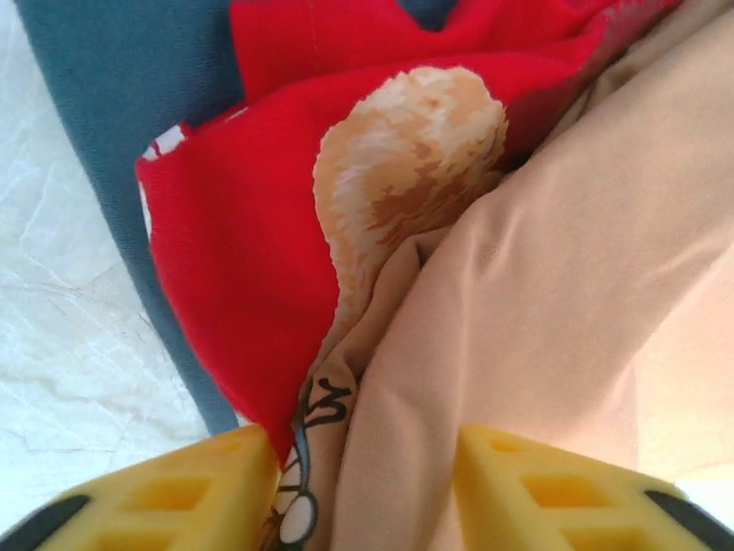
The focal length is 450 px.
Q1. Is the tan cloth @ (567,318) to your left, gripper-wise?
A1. No.

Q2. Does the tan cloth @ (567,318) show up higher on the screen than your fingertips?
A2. Yes.

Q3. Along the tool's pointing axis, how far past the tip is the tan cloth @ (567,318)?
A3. 2.1cm.

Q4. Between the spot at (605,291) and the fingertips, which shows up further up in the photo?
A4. The spot at (605,291).

